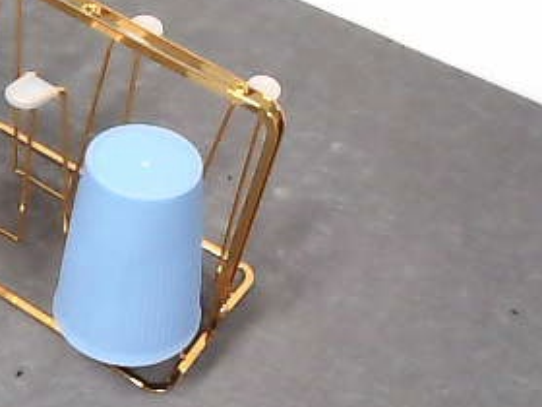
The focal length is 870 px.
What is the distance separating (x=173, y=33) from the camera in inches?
29.97

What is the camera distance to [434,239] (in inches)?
25.75

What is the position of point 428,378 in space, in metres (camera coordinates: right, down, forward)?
(0.099, 0.110, 0.553)

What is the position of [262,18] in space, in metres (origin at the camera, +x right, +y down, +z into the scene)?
(-0.009, -0.166, 0.814)

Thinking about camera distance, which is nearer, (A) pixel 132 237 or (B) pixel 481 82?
(A) pixel 132 237

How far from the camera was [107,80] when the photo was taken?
0.690 m

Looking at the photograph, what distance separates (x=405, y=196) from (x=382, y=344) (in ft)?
0.502

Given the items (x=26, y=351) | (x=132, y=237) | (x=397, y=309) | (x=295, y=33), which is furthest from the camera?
(x=295, y=33)

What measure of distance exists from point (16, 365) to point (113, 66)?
0.303 m

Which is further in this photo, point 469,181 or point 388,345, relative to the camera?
point 469,181

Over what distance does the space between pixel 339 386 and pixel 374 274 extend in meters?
0.106

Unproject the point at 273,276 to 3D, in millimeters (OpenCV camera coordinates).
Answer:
(2, 48, 583)

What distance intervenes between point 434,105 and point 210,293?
1.056ft

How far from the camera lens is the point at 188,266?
432 mm

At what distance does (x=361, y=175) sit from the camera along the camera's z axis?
27.00 inches

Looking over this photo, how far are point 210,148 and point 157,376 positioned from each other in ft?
0.722

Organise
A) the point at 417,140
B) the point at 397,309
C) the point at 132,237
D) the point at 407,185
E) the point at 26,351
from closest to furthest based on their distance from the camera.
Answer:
the point at 132,237, the point at 26,351, the point at 397,309, the point at 407,185, the point at 417,140

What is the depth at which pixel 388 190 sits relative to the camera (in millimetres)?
680

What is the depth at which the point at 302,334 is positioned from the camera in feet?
1.810

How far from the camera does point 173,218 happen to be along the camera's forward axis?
40.2 cm

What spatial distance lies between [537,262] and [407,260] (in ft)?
0.342

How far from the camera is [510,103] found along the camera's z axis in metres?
0.817

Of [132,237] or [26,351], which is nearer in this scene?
[132,237]
